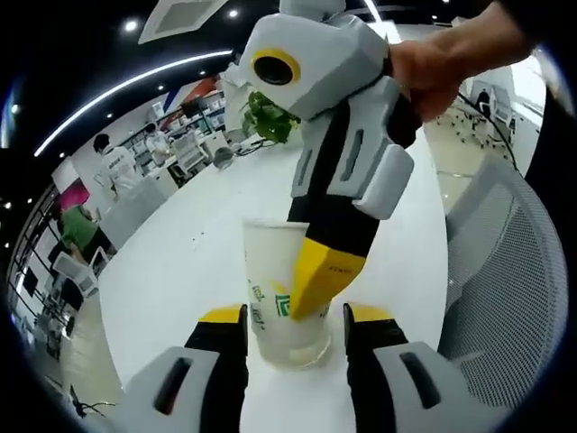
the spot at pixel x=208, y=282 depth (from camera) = 36.7 centimeters
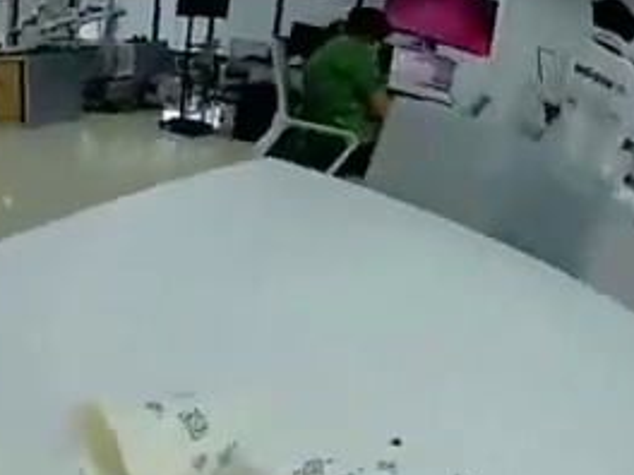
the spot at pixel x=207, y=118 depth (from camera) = 453.0 centimeters
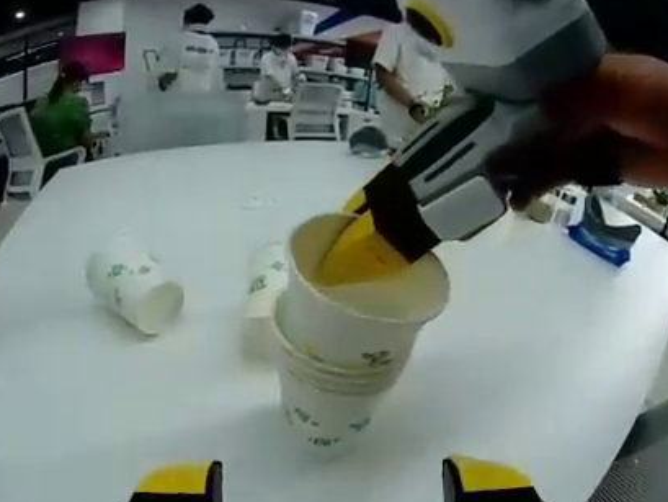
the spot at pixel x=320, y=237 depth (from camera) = 16.7 centimeters
